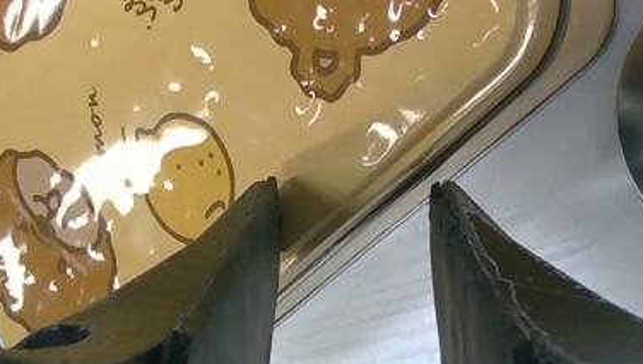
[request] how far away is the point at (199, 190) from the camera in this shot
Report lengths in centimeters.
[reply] The z-distance from the camera to the point at (199, 190) is 16.7 centimeters.
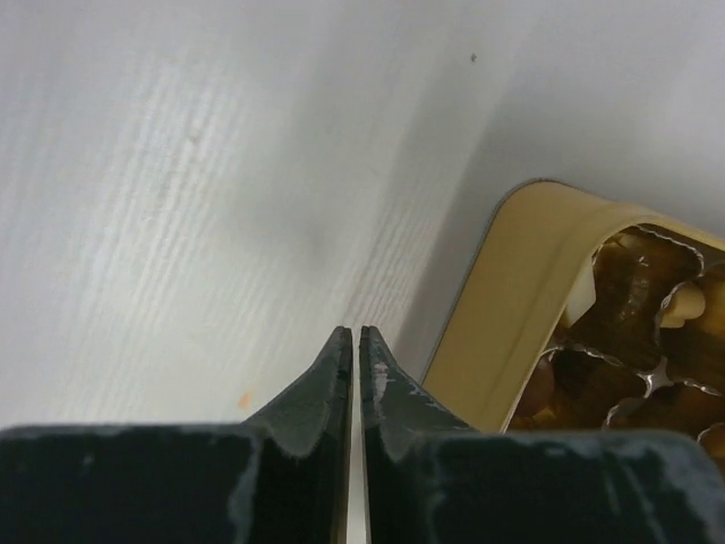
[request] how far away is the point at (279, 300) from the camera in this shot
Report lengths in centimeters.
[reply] The z-distance from the camera to the point at (279, 300) is 18.6 centimeters.
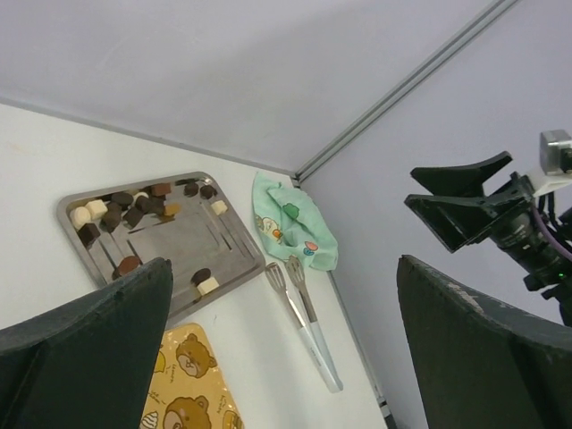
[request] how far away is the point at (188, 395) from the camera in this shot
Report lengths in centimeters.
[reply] The z-distance from the camera to the point at (188, 395) is 51.2 centimeters.
